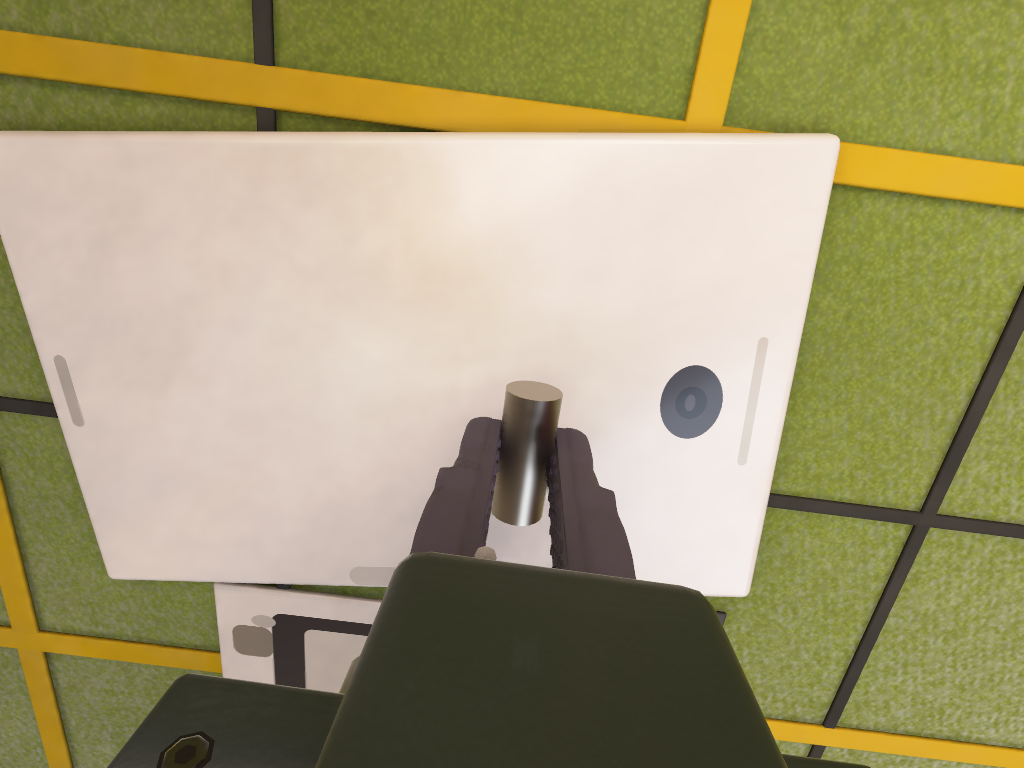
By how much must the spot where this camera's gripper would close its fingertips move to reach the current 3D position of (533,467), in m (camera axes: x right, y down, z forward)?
(0.002, 0.005, -0.013)

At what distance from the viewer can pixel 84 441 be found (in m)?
0.249

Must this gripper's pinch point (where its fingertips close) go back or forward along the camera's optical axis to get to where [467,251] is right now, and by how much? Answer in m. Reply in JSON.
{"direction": "forward", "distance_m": 0.045}

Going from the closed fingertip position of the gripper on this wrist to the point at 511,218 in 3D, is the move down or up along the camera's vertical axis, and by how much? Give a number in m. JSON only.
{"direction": "up", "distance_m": 0.091}

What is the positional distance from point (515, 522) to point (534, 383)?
4.6cm

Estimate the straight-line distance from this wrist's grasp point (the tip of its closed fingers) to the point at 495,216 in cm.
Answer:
10.0

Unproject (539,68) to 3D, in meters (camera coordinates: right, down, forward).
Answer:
(0.011, -0.127, 0.198)

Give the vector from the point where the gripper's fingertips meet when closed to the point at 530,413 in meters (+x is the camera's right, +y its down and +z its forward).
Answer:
(0.001, -0.012, -0.020)

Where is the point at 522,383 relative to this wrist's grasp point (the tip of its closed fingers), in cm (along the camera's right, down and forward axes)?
(-0.1, -2.1, -0.8)

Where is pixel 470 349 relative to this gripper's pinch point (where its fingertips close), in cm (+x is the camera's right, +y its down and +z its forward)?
(-2.4, -3.7, 5.9)

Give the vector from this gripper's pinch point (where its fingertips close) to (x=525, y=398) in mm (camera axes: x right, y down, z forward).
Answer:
(-1, -16, -21)

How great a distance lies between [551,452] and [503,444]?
1.6cm

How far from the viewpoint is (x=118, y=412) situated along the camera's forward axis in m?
0.243

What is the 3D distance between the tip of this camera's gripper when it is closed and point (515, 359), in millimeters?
68

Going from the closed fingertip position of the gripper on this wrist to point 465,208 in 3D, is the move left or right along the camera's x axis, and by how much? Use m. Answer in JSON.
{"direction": "left", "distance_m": 0.024}

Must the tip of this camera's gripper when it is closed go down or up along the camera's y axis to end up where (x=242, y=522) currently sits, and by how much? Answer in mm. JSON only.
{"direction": "down", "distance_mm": 53}

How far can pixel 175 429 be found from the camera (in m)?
0.245

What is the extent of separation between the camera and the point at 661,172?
20.0cm

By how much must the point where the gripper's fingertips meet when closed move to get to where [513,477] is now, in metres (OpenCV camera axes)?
(-0.004, 0.009, -0.012)

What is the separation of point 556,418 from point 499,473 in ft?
0.086
